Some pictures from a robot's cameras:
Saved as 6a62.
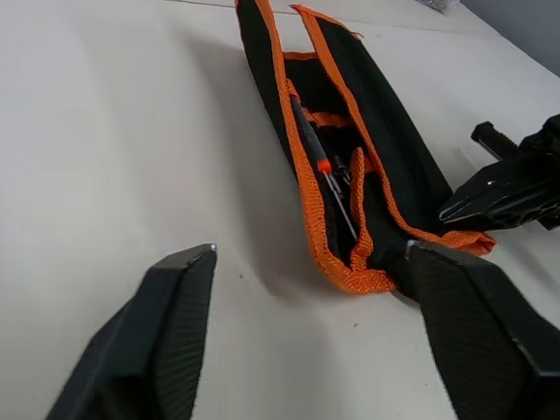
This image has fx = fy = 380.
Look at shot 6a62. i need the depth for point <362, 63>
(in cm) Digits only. 23.5
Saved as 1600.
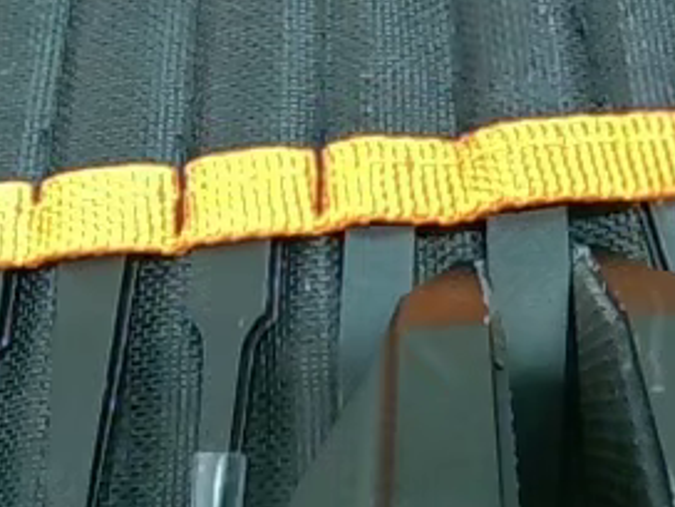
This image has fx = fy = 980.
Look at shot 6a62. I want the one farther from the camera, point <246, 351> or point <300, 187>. point <300, 187>
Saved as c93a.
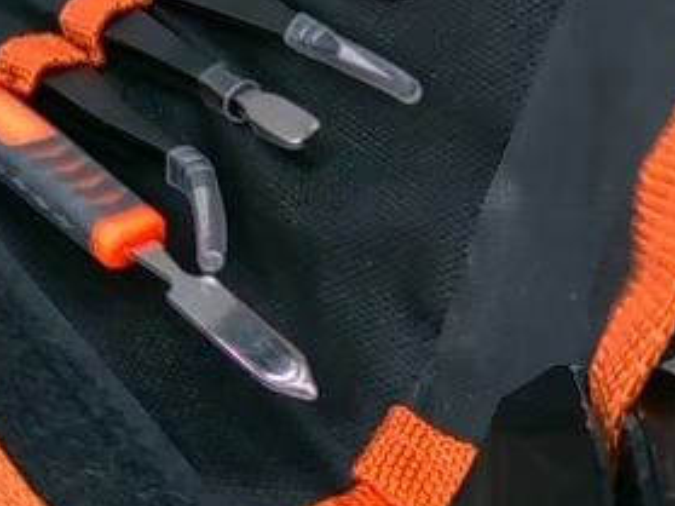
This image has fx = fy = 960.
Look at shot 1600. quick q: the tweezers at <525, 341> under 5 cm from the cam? no
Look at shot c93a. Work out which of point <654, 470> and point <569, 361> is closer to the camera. point <654, 470>
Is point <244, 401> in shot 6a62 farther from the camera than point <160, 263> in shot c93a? no
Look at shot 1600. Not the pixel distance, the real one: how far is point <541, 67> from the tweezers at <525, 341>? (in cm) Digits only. 3.1
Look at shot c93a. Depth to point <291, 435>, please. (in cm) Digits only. 11.6
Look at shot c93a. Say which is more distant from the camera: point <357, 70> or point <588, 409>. point <357, 70>
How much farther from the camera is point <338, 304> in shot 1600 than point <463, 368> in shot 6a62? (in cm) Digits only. 3.4
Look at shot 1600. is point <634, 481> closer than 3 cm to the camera no
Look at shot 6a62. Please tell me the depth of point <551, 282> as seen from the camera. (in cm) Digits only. 20.9
